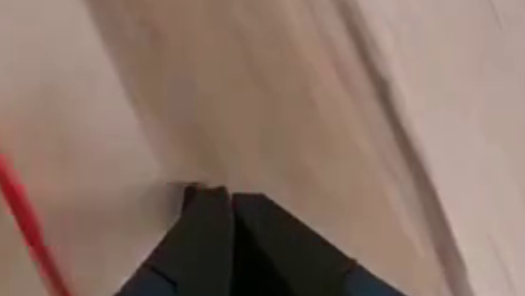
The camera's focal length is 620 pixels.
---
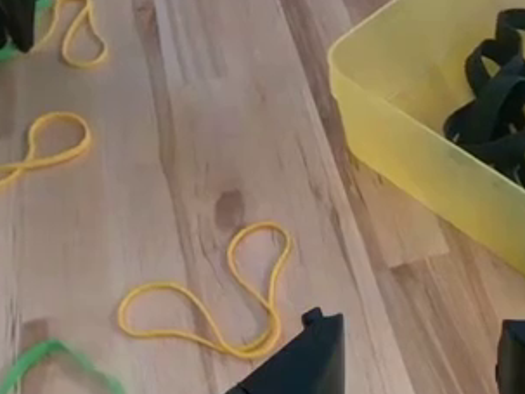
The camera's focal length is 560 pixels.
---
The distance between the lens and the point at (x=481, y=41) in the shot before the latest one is 12 cm.
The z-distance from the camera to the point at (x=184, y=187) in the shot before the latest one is 11 cm.
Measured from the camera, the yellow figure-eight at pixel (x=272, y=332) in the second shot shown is 28 cm away.
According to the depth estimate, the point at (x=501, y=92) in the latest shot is 32 cm from the camera.
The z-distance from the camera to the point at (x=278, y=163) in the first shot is 12 cm.
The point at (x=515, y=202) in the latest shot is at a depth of 24 cm.
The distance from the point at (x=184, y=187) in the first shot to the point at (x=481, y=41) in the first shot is 6 cm.
